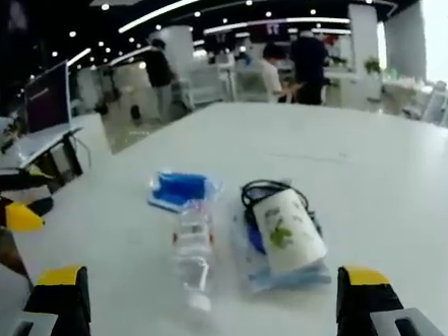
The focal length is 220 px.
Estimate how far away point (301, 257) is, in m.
0.184
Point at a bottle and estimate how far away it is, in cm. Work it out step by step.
Location: (194, 232)
Opposite edges: (174, 257), (214, 255)
Size in pixels = √((214 − 174)² + (257 − 255)²) = 40 px
Actual size ≈ 4.5 cm
Depth = focal length × actual size / size in pixels = 220 × 4.5 / 40 = 24.8 cm
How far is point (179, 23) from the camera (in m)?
4.387
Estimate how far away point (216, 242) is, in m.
0.305
